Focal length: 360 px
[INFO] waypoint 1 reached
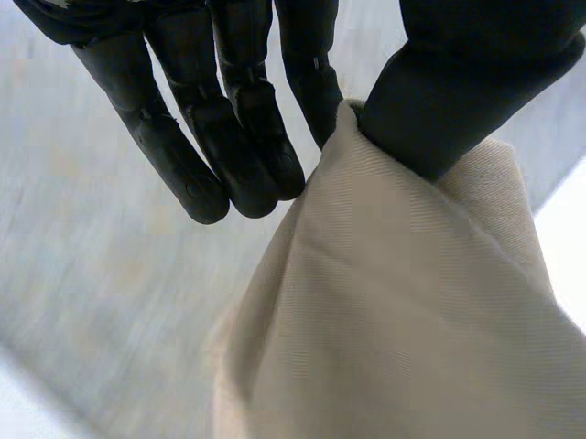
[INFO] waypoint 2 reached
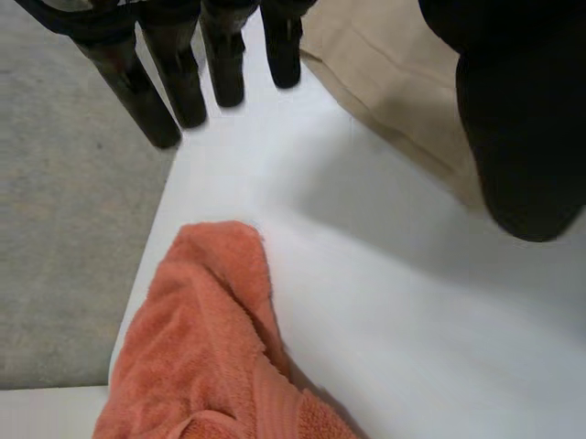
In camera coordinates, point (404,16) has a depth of twenty-two centimetres.
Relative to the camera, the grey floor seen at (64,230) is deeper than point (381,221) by twenty-nine centimetres.
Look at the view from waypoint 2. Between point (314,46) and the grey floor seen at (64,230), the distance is forty-one centimetres.
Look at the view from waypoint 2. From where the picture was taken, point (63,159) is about forty-six centimetres away.
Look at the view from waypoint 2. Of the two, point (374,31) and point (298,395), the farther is point (374,31).
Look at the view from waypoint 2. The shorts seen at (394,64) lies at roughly twenty-two centimetres from the camera.
